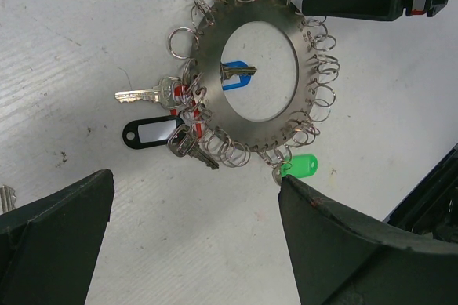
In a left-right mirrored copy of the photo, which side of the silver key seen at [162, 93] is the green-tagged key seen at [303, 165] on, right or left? Left.
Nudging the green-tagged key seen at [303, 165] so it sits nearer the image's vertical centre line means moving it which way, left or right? Left.
